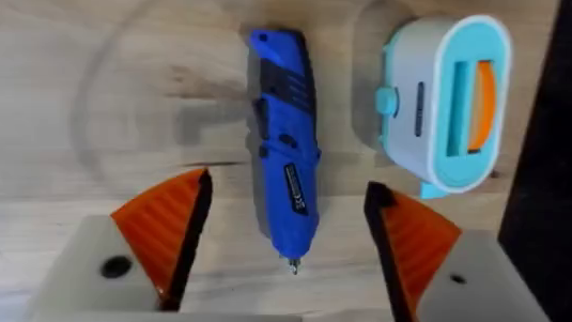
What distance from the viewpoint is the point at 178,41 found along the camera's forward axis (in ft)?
1.032

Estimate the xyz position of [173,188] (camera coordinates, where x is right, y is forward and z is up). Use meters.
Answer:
(-0.053, 0.183, -0.013)

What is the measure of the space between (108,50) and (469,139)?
0.940 feet

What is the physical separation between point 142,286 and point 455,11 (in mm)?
367

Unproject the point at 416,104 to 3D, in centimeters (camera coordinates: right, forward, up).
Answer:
(10.1, 30.6, 4.4)

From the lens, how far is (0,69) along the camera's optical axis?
28.7 cm

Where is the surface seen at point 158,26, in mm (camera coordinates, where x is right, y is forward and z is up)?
(-100, 308, 106)

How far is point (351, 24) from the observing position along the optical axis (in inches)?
13.73

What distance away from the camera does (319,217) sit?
0.359 m

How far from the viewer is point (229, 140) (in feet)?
1.140

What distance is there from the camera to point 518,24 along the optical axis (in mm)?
394

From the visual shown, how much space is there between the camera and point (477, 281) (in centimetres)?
13.4

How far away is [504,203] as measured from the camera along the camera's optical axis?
0.455 m

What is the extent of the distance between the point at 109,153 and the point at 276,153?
138 millimetres

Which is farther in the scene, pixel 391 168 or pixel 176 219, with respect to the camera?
pixel 391 168

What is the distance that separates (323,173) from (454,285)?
9.83 inches

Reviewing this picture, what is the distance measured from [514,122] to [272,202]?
0.285 m

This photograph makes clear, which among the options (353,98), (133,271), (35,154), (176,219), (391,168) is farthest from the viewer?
(391,168)

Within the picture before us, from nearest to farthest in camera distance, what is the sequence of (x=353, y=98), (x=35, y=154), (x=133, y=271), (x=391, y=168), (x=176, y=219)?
(x=133, y=271)
(x=176, y=219)
(x=35, y=154)
(x=353, y=98)
(x=391, y=168)

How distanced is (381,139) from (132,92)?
0.230m

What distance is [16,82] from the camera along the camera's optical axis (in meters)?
0.292

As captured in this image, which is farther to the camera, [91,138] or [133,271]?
[91,138]

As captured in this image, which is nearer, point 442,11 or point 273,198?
point 273,198
